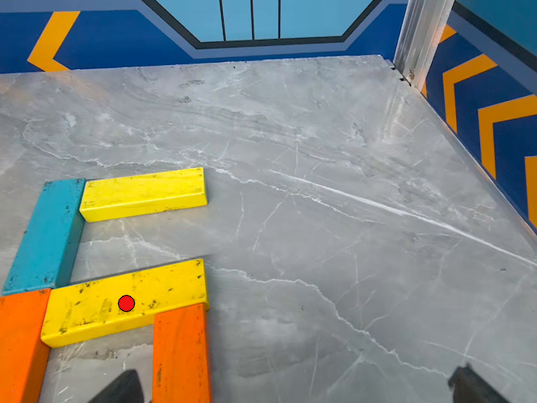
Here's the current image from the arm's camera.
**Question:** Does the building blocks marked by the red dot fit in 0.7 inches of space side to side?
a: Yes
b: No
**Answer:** b

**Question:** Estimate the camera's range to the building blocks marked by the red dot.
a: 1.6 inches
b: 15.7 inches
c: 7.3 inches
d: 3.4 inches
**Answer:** c

